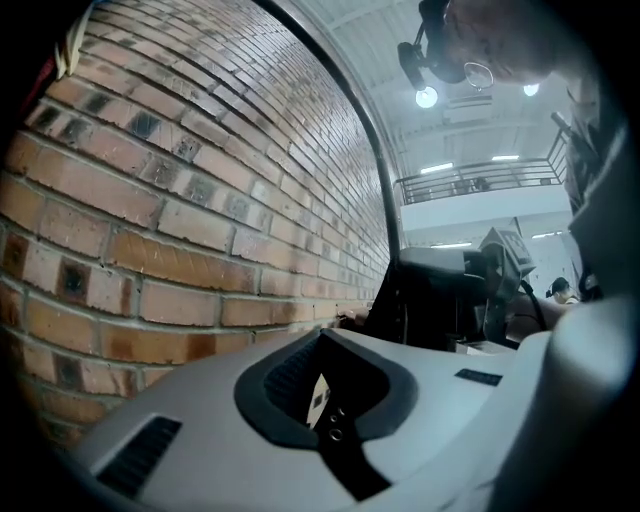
**Question:** Which one is closer up, pixel (216,177) or pixel (286,227)?
**Answer:** pixel (216,177)

**Question:** What's the length of the vector from pixel (356,277) to pixel (216,177), in cm? Number only.
**Answer:** 63.4

**Question:** Can you tell if pixel (396,124) is closer to the camera than pixel (442,250)?
**Answer:** No.

**Question:** Compute the norm of the vector from pixel (439,243) to pixel (396,124). [cm] Number only.
**Answer:** 403.8

**Question:** Depth of pixel (439,243) from the viewer, in cm? Number only.
**Answer:** 404.8

**Question:** How far back from the lens is pixel (406,160), in cm? Number only.
**Answer:** 455.2

